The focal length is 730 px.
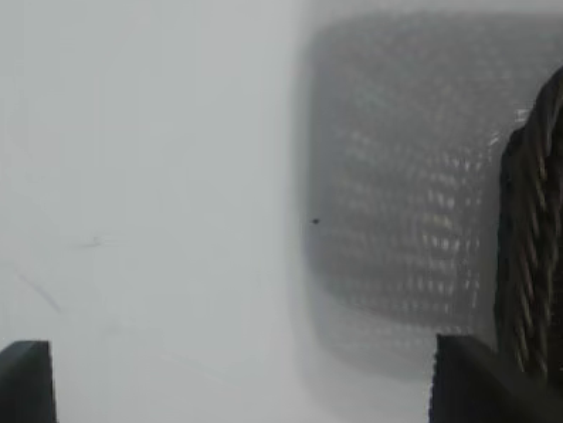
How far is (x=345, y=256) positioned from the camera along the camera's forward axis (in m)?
0.385

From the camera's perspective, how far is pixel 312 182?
1.253 ft

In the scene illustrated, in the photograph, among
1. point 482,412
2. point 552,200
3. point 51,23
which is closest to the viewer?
point 482,412

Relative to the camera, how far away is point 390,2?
1.248ft

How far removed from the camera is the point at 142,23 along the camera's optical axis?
369mm

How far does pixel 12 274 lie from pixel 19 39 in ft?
0.390

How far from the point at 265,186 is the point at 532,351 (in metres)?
0.151

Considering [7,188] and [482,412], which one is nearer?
[482,412]

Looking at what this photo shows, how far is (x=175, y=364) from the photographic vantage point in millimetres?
379

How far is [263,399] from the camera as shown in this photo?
1.260 ft

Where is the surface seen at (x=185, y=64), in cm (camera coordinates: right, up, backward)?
(-4.9, 7.5, -37.3)

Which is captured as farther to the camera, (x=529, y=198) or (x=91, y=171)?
(x=91, y=171)

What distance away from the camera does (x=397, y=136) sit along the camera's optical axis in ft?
1.263

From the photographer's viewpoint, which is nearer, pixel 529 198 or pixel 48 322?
pixel 529 198

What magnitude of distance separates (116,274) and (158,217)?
36 millimetres

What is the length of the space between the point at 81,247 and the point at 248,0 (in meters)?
0.152

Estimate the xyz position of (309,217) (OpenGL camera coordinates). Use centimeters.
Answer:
(1.5, -0.3, -38.3)

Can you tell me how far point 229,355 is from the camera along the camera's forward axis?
0.381 m

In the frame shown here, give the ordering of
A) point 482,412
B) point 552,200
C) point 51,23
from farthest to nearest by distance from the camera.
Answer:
point 51,23 → point 552,200 → point 482,412

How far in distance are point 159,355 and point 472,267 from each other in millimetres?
171

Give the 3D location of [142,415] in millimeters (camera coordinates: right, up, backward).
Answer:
(-72, -106, -378)

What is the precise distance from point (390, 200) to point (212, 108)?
105mm

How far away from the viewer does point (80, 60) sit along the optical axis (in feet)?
1.206
